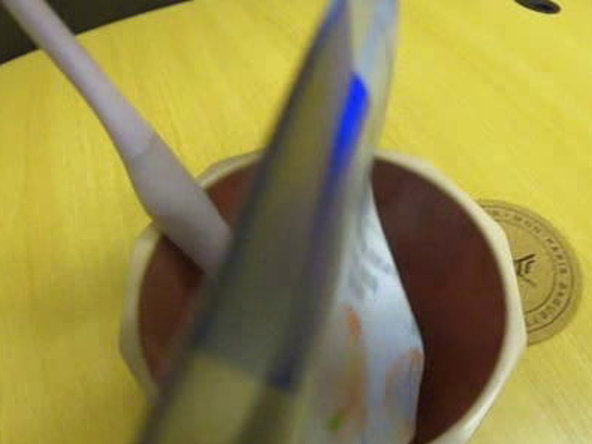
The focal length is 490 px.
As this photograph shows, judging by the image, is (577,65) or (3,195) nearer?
(3,195)

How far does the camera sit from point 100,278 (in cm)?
23.2

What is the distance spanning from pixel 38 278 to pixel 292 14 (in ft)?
1.056

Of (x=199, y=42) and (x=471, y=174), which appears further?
(x=199, y=42)

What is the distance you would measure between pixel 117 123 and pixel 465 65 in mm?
339

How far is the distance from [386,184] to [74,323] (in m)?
0.185

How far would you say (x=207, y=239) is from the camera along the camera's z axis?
3.55 inches

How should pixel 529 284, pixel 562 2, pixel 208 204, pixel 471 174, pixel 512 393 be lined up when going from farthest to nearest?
1. pixel 562 2
2. pixel 471 174
3. pixel 529 284
4. pixel 512 393
5. pixel 208 204

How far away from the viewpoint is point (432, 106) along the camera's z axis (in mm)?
310

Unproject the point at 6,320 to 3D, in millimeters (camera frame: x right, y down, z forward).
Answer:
(-155, 55, 217)

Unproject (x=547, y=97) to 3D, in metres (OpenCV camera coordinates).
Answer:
(0.190, -0.113, 0.321)

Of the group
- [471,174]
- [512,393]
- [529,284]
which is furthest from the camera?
[471,174]

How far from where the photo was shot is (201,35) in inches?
14.88

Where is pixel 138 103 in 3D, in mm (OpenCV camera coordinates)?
(-113, -97, 322)

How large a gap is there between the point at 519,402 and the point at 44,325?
0.235 m

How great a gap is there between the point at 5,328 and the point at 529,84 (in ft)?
1.317

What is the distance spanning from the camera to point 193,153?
0.947ft

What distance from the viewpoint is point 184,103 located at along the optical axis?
1.049 ft

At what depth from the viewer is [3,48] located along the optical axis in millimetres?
360

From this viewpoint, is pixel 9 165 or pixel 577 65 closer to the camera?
pixel 9 165

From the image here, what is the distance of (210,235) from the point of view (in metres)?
0.090

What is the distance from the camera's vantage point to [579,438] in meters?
0.169
